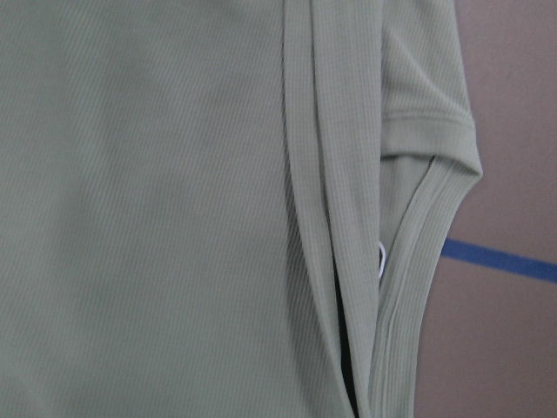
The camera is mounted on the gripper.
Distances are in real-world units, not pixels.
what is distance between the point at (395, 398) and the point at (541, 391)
About 0.079 meters.
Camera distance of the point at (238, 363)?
About 0.194 meters.
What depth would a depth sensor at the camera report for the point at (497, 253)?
About 0.213 meters.
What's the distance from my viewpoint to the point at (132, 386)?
About 0.190 meters.
